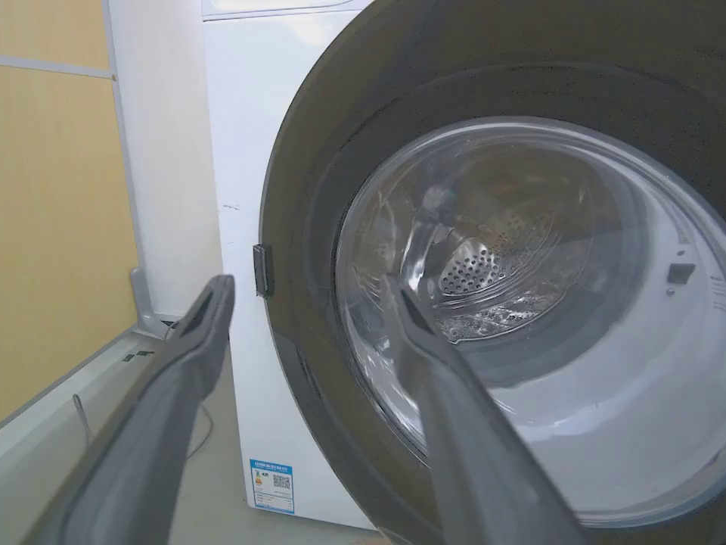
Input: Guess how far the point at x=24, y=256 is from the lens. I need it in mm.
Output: 677 mm
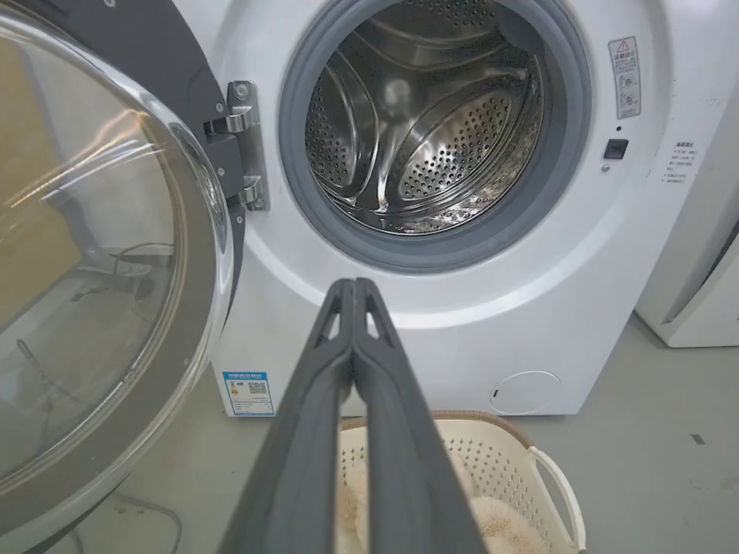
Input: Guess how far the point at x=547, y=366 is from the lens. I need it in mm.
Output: 586 mm
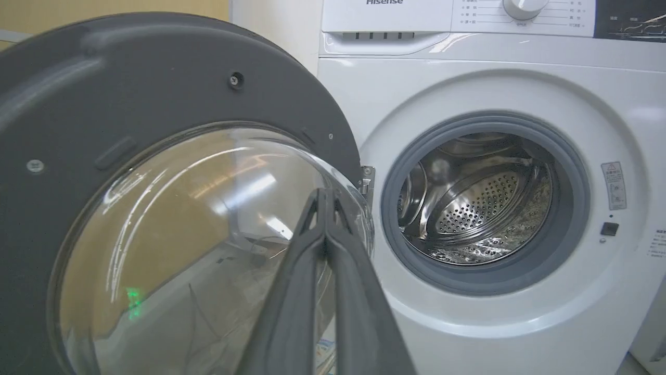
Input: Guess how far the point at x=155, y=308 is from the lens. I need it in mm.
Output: 174 mm
